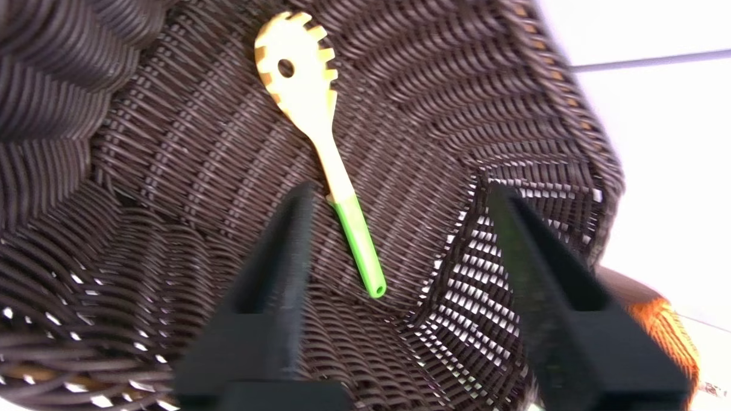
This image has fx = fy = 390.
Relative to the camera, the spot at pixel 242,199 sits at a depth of 0.210 m.
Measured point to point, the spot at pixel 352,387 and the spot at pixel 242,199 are 0.110 m apart.
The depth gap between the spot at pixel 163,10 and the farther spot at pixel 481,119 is 0.068 m.
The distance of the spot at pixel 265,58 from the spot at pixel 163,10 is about 0.048 m.
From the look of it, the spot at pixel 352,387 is 0.177 m from the camera.
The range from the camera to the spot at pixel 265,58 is 0.192 m.
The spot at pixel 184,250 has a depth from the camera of 0.178 m.
